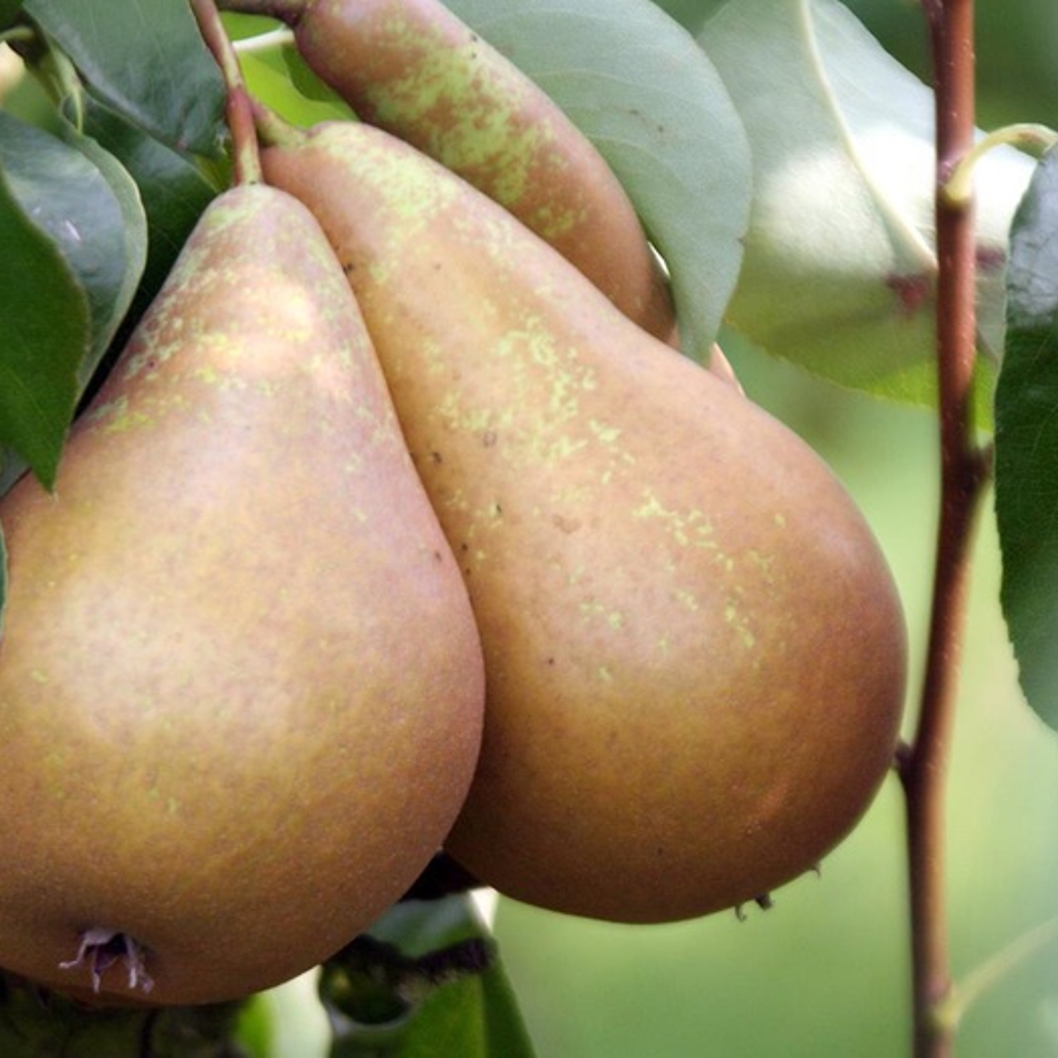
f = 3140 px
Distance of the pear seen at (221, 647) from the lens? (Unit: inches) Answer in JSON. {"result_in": 15.5}
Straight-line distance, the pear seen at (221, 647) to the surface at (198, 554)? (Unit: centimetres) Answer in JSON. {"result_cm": 1.3}
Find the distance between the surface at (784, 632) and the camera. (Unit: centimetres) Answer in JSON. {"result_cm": 42.9}
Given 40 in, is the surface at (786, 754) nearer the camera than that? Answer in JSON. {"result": true}
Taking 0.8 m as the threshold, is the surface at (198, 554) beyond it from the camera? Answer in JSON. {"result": false}
